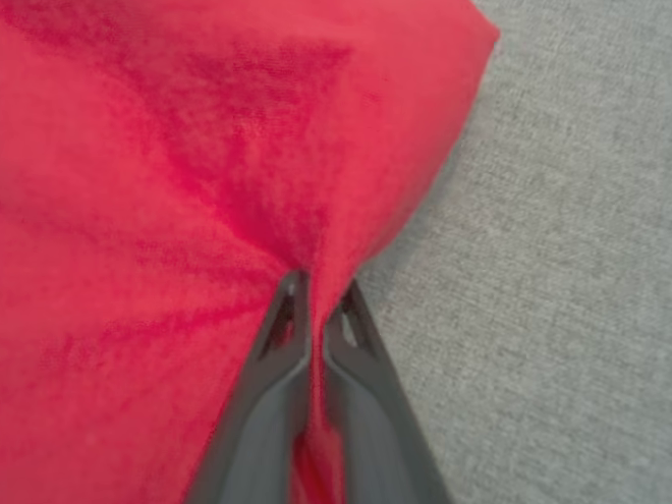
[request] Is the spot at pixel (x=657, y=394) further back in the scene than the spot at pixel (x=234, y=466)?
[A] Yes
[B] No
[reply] [A]
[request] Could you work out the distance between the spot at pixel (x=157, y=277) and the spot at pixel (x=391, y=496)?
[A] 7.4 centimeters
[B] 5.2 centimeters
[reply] [A]
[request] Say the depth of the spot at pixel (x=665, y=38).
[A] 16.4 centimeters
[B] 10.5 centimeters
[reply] [A]
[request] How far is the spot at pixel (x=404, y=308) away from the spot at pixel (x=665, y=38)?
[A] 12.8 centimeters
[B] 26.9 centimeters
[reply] [A]
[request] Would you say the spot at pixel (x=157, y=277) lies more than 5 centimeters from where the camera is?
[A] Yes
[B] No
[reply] [A]
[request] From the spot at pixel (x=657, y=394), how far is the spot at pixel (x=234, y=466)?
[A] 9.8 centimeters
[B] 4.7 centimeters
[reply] [A]
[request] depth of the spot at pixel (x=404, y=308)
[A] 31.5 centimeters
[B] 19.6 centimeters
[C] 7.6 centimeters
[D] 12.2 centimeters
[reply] [D]
